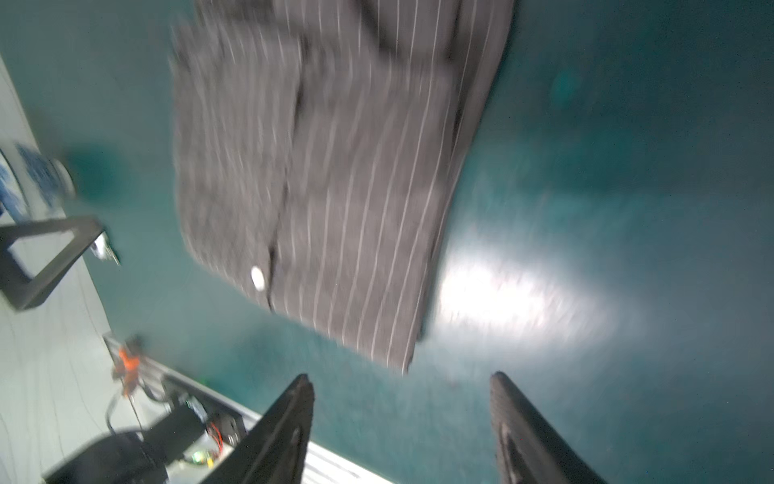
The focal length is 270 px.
jaw tip to the pinstriped cloth @ (331, 96) distance - 0.15 meters
